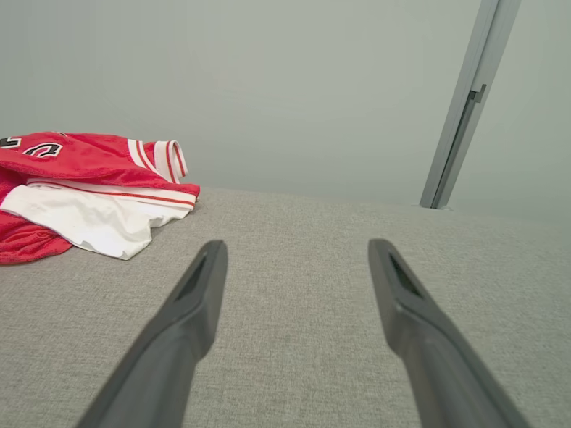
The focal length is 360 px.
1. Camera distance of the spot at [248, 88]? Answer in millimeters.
about 677 mm
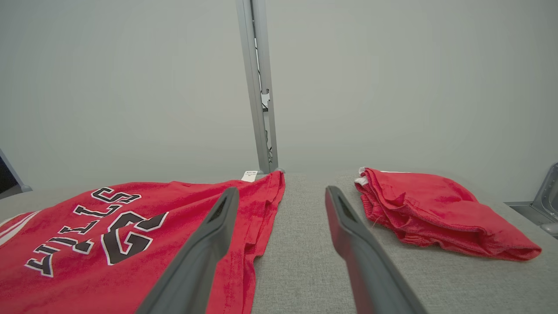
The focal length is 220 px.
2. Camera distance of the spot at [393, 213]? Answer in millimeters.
about 238 mm
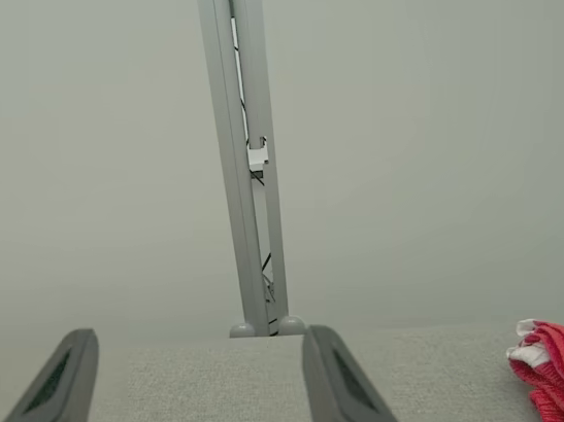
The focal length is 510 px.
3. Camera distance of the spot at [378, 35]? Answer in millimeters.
about 650 mm
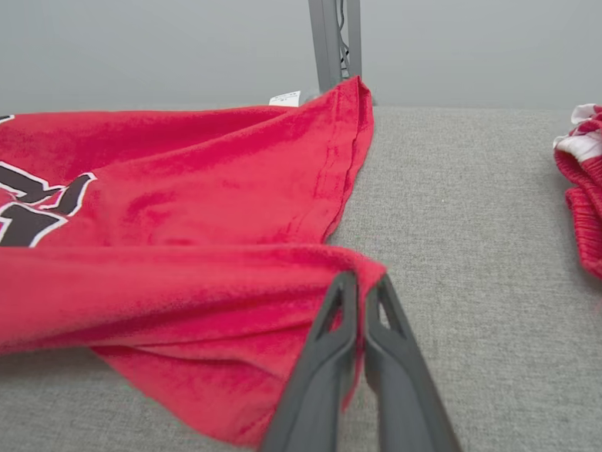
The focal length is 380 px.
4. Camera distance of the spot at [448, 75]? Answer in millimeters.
about 540 mm
